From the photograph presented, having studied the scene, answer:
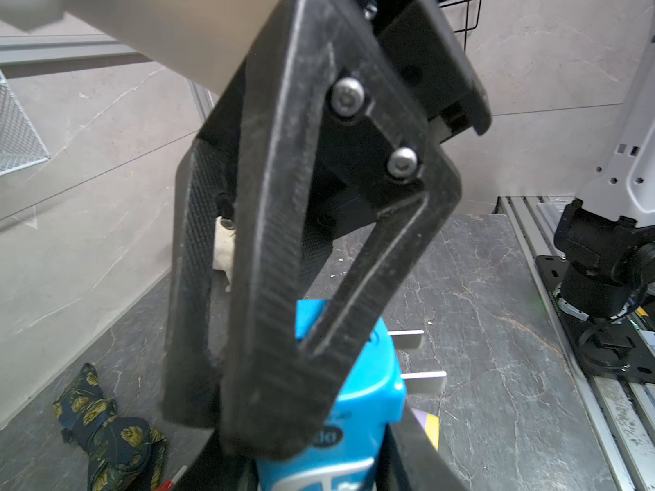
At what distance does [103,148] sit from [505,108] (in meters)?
0.815

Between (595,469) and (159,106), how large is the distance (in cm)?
88.3

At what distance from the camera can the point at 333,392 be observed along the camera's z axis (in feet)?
0.192

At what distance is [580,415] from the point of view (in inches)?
12.01

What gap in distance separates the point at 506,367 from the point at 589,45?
0.554 metres

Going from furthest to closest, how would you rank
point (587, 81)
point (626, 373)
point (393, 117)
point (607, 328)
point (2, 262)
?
point (587, 81) → point (2, 262) → point (607, 328) → point (626, 373) → point (393, 117)

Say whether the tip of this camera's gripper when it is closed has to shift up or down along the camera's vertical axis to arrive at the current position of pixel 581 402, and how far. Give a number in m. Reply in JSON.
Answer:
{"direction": "down", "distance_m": 0.113}

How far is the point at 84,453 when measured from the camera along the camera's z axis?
1.110 feet

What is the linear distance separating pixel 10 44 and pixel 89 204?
237 millimetres

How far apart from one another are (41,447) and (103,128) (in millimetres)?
488

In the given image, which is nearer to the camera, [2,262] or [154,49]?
[154,49]

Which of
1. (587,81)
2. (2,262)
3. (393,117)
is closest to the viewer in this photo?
(393,117)

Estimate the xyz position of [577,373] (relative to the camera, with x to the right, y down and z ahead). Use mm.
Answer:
(294, 140, 339)

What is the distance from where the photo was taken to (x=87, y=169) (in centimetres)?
48.8

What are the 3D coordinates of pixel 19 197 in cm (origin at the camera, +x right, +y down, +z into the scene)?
(-47.7, -7.0, 40.5)

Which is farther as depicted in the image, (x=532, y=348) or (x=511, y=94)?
(x=511, y=94)

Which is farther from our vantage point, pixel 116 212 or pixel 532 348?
pixel 116 212

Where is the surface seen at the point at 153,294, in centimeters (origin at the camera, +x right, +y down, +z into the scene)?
(-36.4, 9.6, 56.5)

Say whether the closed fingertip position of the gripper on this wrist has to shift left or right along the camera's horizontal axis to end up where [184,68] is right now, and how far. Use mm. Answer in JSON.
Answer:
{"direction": "left", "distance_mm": 45}

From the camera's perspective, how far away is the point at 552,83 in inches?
21.04

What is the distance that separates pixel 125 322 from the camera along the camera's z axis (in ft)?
1.681

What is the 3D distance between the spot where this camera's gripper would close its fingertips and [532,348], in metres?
0.387

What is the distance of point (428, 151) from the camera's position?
2.62 inches

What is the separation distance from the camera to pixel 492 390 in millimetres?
335

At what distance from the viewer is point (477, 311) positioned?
1.390 feet

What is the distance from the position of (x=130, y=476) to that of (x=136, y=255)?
1.344 feet

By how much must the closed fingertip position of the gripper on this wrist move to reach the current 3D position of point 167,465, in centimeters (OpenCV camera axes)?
(-18.0, 18.8, 21.9)
